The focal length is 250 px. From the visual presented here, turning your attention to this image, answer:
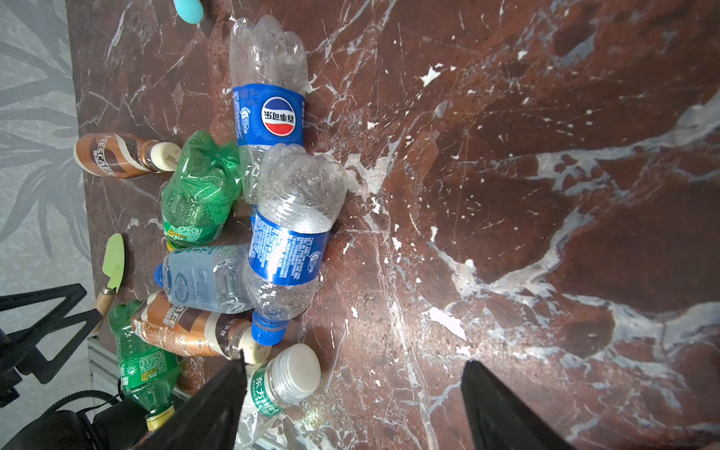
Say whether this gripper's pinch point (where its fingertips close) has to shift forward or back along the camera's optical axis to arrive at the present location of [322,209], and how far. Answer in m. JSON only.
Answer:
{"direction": "forward", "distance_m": 0.076}

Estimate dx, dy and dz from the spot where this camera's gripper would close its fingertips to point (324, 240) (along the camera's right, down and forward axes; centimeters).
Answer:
(-1.9, -4.1, 9.9)

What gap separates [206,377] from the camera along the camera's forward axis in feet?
1.106

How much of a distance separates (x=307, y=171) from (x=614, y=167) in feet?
0.542

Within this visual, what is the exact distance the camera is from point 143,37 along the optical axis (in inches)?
14.21

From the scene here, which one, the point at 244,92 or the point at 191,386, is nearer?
the point at 244,92

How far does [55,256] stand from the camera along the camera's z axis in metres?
0.539

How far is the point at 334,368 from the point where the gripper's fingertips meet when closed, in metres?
0.151

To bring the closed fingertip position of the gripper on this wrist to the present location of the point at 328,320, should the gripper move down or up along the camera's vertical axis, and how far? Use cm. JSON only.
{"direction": "down", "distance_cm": 2.8}

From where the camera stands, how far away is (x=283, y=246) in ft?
0.572

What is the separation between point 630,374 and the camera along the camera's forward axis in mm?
132

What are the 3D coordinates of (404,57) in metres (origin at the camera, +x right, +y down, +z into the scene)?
(0.038, -0.113, 0.179)

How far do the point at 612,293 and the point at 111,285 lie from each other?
2.156 feet

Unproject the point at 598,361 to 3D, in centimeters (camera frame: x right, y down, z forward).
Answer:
(13.5, 6.8, 13.8)

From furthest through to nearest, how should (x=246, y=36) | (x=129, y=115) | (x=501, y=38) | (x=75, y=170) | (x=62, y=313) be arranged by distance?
(x=75, y=170)
(x=129, y=115)
(x=62, y=313)
(x=246, y=36)
(x=501, y=38)

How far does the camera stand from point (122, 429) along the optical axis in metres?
0.356

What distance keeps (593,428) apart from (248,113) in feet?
0.946

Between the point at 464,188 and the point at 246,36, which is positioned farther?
the point at 246,36

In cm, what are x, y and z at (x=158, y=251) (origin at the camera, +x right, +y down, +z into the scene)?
(-29.0, 3.4, 38.1)

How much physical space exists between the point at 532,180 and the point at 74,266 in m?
0.837

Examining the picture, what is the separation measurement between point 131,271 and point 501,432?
553 mm

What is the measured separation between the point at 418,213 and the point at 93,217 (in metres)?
0.654

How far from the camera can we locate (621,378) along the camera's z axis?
0.133 metres

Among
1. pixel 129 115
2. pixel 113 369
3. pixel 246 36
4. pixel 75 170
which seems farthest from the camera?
pixel 75 170

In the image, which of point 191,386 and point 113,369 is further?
point 113,369

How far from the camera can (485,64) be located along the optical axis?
0.155 m

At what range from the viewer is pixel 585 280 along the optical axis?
0.453 ft
